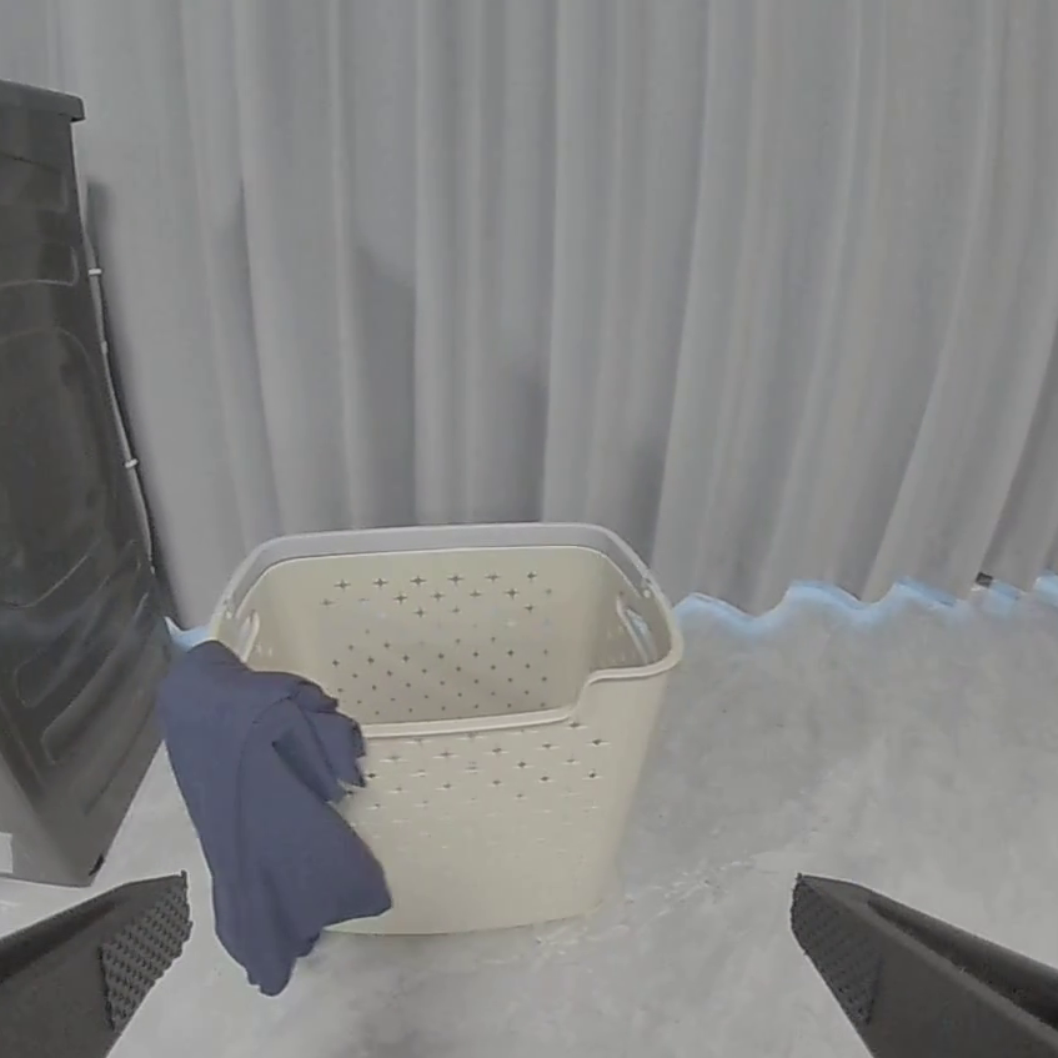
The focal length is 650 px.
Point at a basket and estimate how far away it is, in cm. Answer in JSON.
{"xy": [501, 661], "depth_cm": 74.4}
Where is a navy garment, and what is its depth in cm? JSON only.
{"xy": [267, 755], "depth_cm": 41.4}
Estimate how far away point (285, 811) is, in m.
0.417
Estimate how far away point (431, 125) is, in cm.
73.3
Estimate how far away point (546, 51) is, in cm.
69.8
